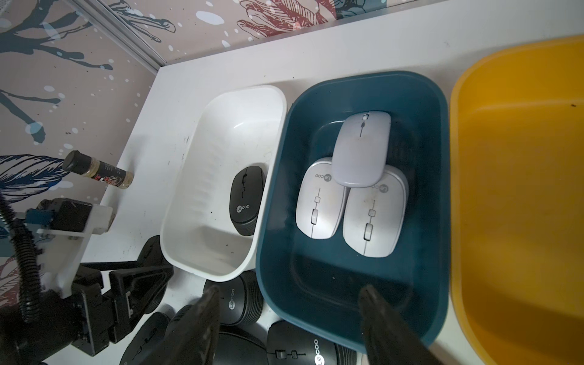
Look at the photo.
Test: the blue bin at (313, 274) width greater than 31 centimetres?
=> no
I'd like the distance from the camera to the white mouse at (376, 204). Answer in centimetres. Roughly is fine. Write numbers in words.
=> twenty-two centimetres
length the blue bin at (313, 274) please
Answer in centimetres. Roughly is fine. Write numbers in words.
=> twenty-five centimetres
